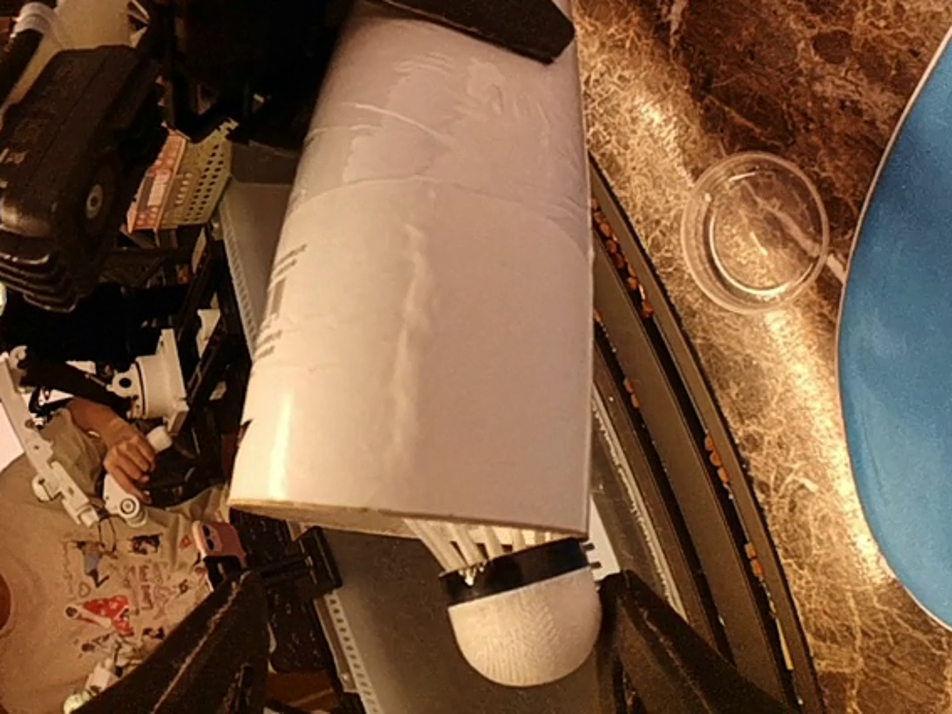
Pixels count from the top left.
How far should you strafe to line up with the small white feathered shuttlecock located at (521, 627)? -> Right 14 mm
